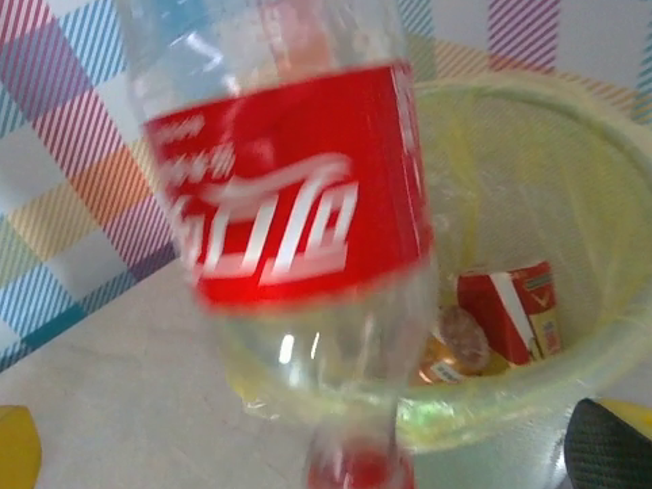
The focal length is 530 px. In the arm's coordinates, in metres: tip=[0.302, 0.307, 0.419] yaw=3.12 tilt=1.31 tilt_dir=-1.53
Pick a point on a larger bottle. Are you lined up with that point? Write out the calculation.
Larger bottle: pixel (271, 73)
Where the gripper would land if lowered vertically: below the image
Offset right in the image ≈ 0.003 m
Offset up in the image ≈ 0.051 m
Image right, in the arm's axes = (cos(yaw), sin(yaw)) = (cos(3.12), sin(3.12)) = (-1.000, 0.022)
Image up, in the arm's axes = (-sin(yaw), cos(yaw)) = (-0.022, -1.000)
Move = offset right * image right + offset up * image up = 0.003 * (-1.000, 0.022) + 0.051 * (-0.022, -1.000) = (-0.004, -0.051) m
Target = tip + move = (0.302, 0.307) + (-0.004, -0.051) = (0.298, 0.256) m
Length of the move = sqrt((-0.004)^2 + (-0.051)^2) = 0.051 m
Lined up (within 0.02 m)? 0.051 >= 0.02, so no
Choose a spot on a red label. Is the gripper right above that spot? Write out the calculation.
Red label: pixel (292, 182)
Where the gripper would land if lowered vertically: below the image
Offset right in the image ≈ 0.003 m
Offset up in the image ≈ 0.038 m
Image right, in the arm's axes = (cos(yaw), sin(yaw)) = (cos(3.12), sin(3.12)) = (-1.000, 0.022)
Image up, in the arm's axes = (-sin(yaw), cos(yaw)) = (-0.022, -1.000)
Move = offset right * image right + offset up * image up = 0.003 * (-1.000, 0.022) + 0.038 * (-0.022, -1.000) = (-0.004, -0.038) m
Target = tip + move = (0.302, 0.307) + (-0.004, -0.038) = (0.298, 0.269) m
Length of the move = sqrt((-0.004)^2 + (-0.038)^2) = 0.038 m
Lined up (within 0.02 m)? 0.038 >= 0.02, so no
